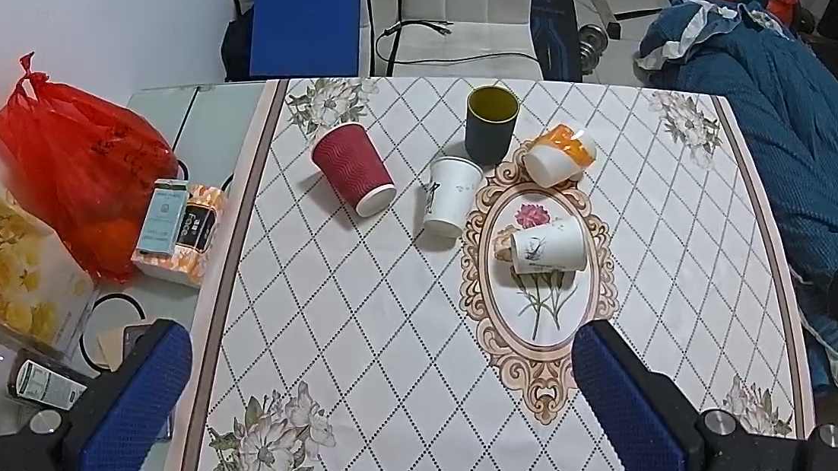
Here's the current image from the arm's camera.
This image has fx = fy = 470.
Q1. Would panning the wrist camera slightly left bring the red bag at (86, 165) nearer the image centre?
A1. yes

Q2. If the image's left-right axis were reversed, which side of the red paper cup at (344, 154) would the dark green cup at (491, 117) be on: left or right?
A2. left

